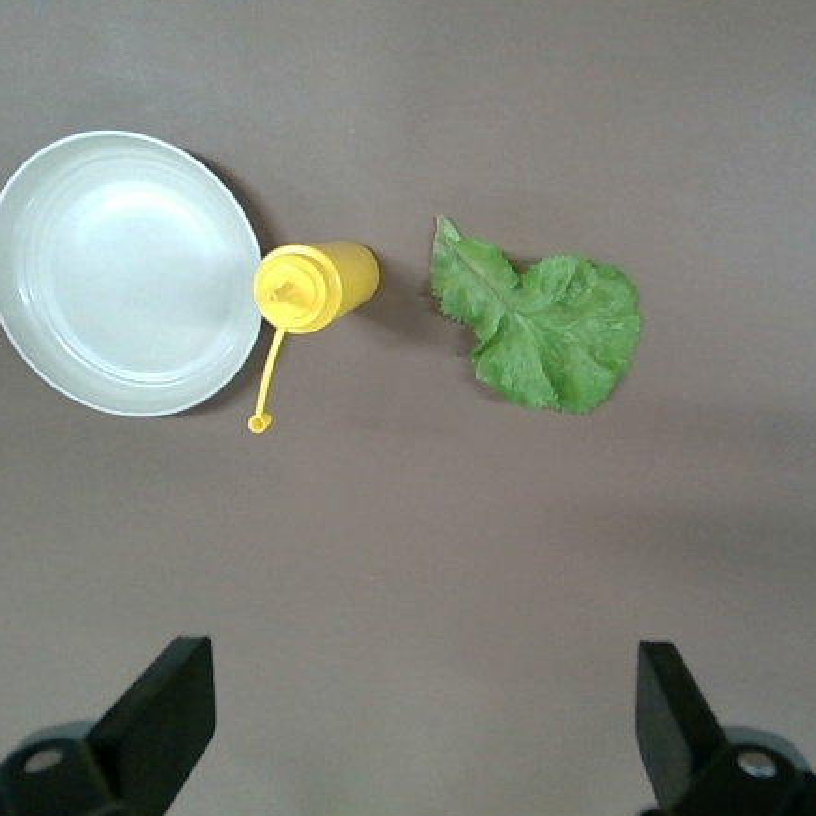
**Moving leftward in the image from the green lettuce leaf, is the gripper heading away from or toward the yellow squeeze bottle at 307,284?
A: toward B: away from**
A

**Putting the green lettuce leaf and the yellow squeeze bottle at 307,284 in a lunchbox without changing their sideways order in the image, on which side does the green lettuce leaf end up: right or left?
A: right B: left**
A

